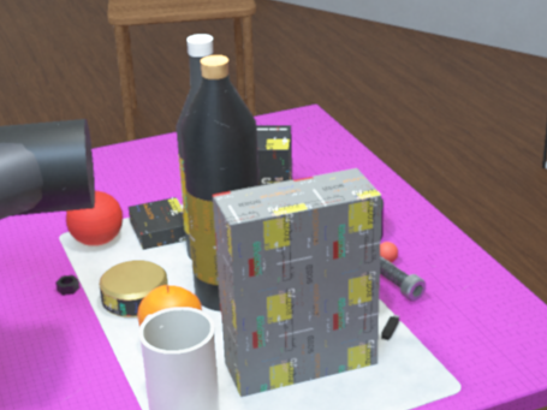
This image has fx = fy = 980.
**Is the distance from the camera to point [250, 326] smaller than the distance from the camera to the bolt at [403, 280]?
1: Yes
2: No**
1

**How long would a straight line from the box at [158, 223] to the can at [130, 285] be?
1: 27.6 centimetres
2: 9.6 centimetres
3: 16.3 centimetres**
3

**What's the range from the camera to point [13, 275]?
1: 77.4 centimetres
2: 129.1 centimetres
3: 215.3 centimetres
4: 46.4 centimetres**
2

**What's the depth of point [37, 180] in this frame?
1: 97.9 centimetres
2: 25.2 centimetres
3: 39.6 centimetres
4: 62.3 centimetres**
1

**Point [320, 189] or the box at [158, 223]: which one is farther away from the camera?
1: point [320, 189]
2: the box at [158, 223]**
2

**Is the can at [130, 285] less than 150 centimetres away from where the picture was taken?
1: No
2: Yes**
2

